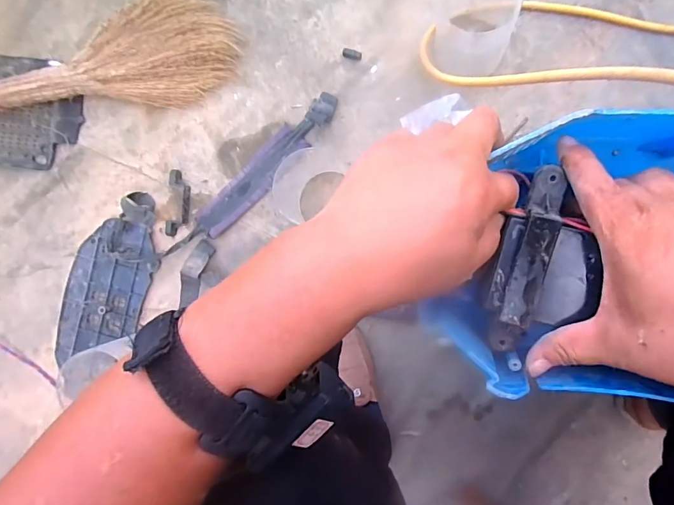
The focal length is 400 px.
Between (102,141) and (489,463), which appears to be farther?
(102,141)

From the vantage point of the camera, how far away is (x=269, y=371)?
0.628ft

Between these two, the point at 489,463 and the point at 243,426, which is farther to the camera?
the point at 489,463

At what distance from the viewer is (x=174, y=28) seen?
29.39 inches

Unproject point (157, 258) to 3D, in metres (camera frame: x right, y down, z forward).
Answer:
(-0.342, 0.011, 0.788)

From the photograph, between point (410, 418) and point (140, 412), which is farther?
point (410, 418)

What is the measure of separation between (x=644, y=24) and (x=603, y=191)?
624 mm

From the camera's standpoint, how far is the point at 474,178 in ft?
0.684

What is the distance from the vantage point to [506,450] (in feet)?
2.090

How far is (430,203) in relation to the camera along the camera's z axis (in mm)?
202

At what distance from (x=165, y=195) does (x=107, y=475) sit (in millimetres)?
690

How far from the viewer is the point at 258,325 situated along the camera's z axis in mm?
193

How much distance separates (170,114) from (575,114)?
29.37 inches

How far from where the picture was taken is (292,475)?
0.992ft

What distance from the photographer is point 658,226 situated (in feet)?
0.661

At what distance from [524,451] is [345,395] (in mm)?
546

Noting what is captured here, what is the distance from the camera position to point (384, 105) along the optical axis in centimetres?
71.6

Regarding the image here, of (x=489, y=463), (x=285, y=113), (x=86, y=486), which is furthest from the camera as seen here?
(x=285, y=113)

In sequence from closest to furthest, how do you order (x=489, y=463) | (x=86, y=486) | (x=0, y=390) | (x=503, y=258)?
(x=86, y=486), (x=503, y=258), (x=489, y=463), (x=0, y=390)

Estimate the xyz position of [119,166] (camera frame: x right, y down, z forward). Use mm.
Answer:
(-420, -166, 803)

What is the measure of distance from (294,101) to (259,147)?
0.108m

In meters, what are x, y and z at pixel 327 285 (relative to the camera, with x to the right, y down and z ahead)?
(-0.004, 0.016, 0.196)

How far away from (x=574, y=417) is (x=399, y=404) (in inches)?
11.23
